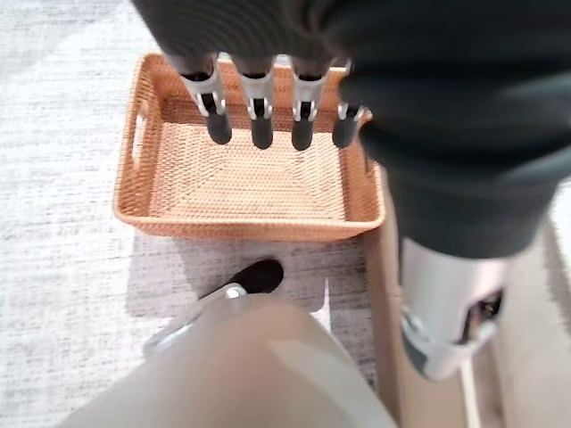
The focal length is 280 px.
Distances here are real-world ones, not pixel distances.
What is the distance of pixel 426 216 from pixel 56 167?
0.82 m

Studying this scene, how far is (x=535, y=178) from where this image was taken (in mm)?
47

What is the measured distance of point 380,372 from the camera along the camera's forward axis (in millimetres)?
481

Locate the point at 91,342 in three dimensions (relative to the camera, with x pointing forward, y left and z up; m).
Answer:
(0.573, 0.410, -0.233)

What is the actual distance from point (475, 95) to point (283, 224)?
37.8 cm

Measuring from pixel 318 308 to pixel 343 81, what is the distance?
603mm

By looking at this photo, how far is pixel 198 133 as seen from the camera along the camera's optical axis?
58.6 cm

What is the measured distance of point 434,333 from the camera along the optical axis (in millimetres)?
76

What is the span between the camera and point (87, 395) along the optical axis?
21.68 inches

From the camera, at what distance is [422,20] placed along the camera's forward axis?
0.147 ft

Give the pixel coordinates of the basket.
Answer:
(240, 224)

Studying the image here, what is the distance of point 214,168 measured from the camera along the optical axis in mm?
572

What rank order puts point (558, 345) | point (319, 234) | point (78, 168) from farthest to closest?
point (78, 168) → point (319, 234) → point (558, 345)

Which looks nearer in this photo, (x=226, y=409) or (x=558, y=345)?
(x=226, y=409)

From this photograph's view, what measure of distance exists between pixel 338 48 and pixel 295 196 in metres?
0.52

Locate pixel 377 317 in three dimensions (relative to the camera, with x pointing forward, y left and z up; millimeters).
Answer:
(489, -151, -155)

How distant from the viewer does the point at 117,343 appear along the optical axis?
1.895ft
